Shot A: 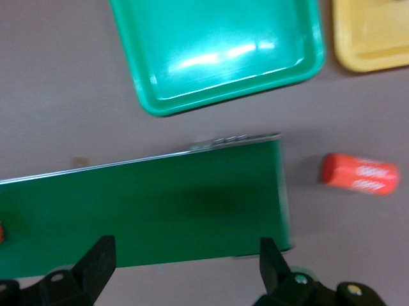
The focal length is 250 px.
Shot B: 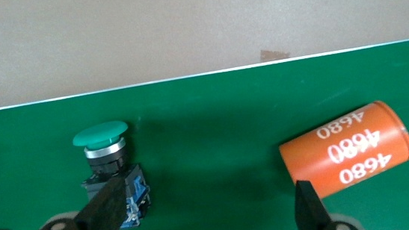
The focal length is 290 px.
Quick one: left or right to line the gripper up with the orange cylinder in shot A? Right.
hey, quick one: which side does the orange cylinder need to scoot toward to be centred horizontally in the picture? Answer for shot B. Left.
